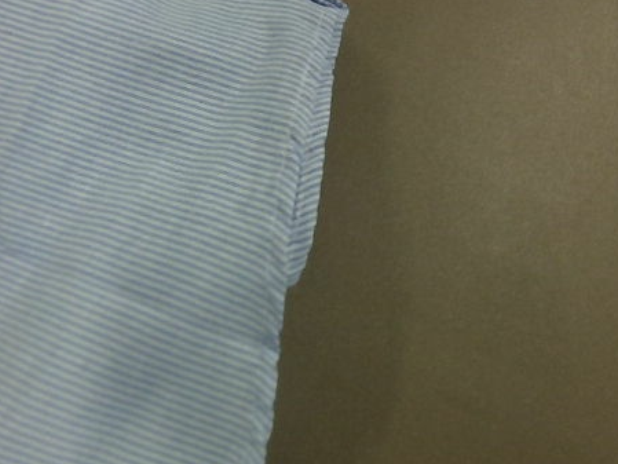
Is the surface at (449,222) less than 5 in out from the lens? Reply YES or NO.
NO

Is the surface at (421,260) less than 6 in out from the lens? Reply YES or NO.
NO

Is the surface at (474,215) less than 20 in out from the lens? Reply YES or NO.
YES

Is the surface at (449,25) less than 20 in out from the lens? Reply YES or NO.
YES

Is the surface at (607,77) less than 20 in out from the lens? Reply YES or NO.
YES

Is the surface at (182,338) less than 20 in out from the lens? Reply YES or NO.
YES

